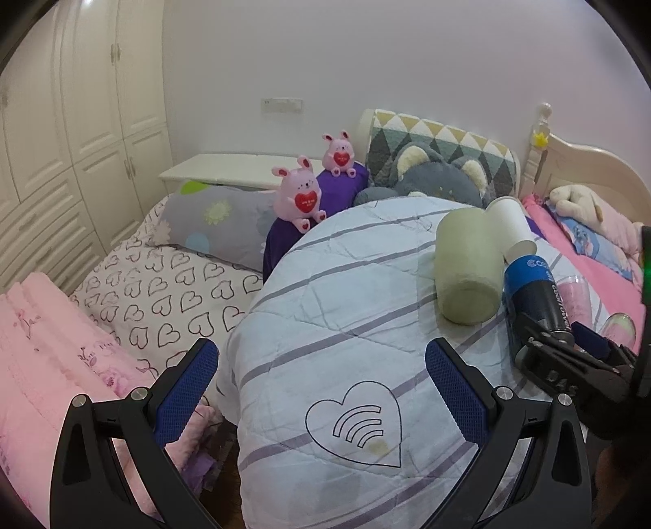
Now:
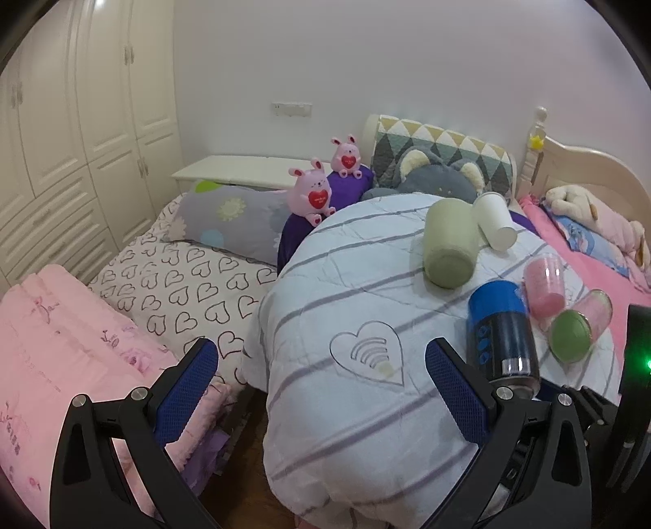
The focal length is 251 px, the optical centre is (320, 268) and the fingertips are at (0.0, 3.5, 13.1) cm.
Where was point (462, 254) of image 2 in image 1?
[485, 286]
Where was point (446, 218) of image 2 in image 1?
[462, 236]
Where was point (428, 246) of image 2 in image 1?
[442, 273]
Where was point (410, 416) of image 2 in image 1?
[405, 504]
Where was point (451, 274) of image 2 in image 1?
[472, 310]
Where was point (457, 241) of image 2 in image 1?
[482, 270]
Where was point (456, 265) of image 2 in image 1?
[479, 300]
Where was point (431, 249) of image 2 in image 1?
[448, 278]
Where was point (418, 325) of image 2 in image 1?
[423, 382]
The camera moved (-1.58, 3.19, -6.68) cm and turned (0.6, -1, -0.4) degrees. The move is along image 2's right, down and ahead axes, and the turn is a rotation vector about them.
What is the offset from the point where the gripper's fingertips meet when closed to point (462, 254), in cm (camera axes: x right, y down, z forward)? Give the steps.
In image 1: (485, 286)
Lens distortion: too large to triangulate
Depth ≈ 23.7 cm
Right of the camera ≈ 15.2 cm
Down from the camera ≈ -1.4 cm
From the fingertips = (right, down, depth) - fingertips = (15.2, -1.4, 23.7) - (0.0, 3.5, 13.1) = (15.2, -4.9, 10.6) cm
If I closed now, would that point be between the fingertips? no
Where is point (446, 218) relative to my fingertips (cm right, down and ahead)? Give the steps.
In image 1: (462, 236)
Lens distortion: large, but it mostly cancels out here
With the camera's turn undone = (462, 236) rotated by (-0.6, 1, 0.4) degrees = (468, 239)
Shift in x = 468 - 446 = 22 px
Pixels from centre = 468 - 320 = 148 px
Depth = (focal length · move right - pixels from centre · move ahead) / shift = (251 · (-1.58) - 148 · (-6.68)) / 22 = (-396.58 - (-988.64)) / 22 = 592.06 / 22 = 26.9 cm
Right of the camera ≈ 15.0 cm
Down from the camera ≈ -5.9 cm
From the fingertips = (right, down, depth) - fingertips = (15.0, -5.9, 26.9) - (0.0, 3.5, 13.1) = (15.0, -9.4, 13.8) cm
If I closed now, would that point be between the fingertips? no
